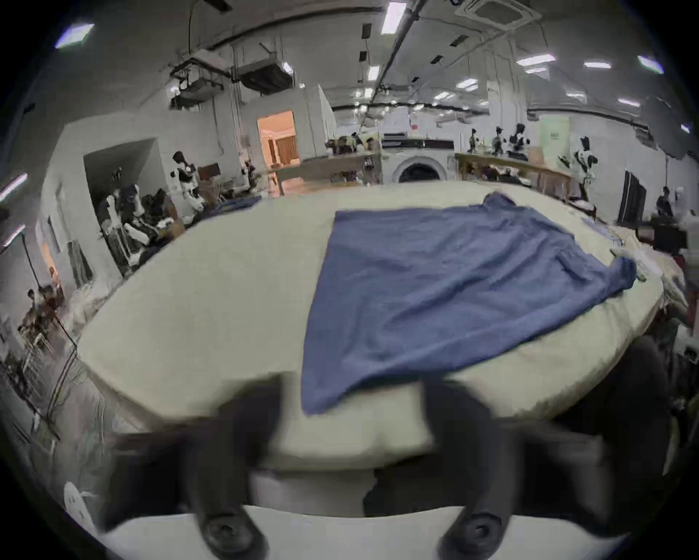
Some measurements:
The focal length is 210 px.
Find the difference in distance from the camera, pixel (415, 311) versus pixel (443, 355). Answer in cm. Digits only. 5.5
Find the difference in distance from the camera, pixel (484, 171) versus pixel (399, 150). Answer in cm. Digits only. 284.3
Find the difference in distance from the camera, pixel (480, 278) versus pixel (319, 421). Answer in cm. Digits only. 10.7
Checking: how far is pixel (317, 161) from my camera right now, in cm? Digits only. 136.6
